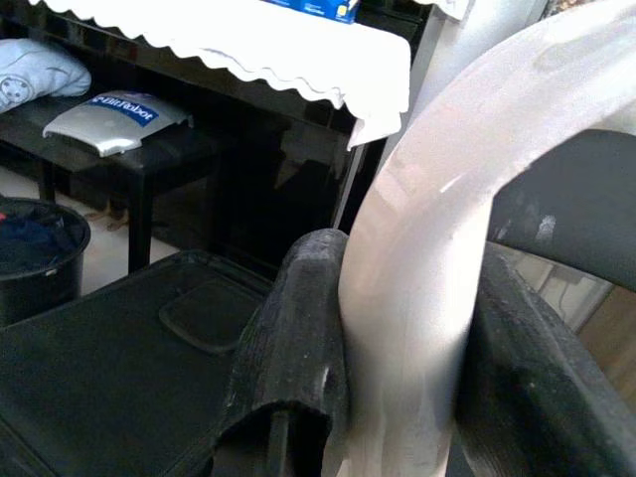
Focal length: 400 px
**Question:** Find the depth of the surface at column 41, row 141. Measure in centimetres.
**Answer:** 78.9 cm

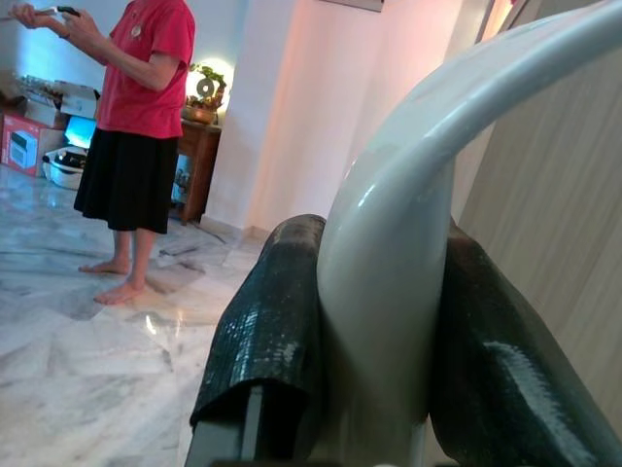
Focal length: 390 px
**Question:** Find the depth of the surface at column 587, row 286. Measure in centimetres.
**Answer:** 61.1 cm

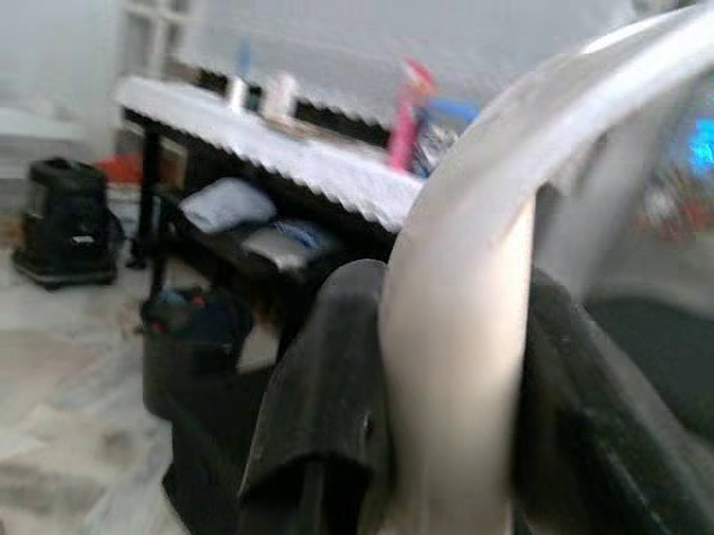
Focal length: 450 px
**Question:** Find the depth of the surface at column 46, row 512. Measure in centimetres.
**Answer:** 89.9 cm

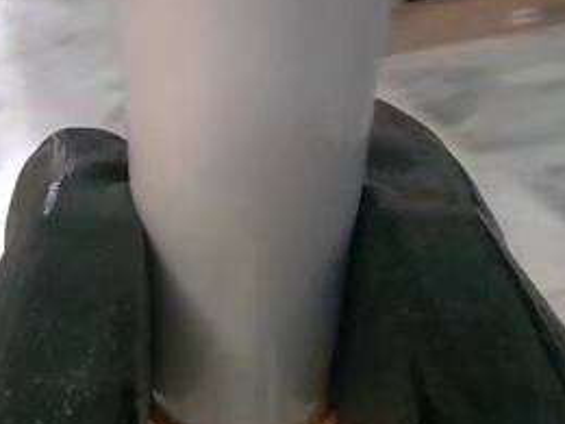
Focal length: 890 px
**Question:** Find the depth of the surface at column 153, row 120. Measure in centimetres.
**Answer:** 7.1 cm

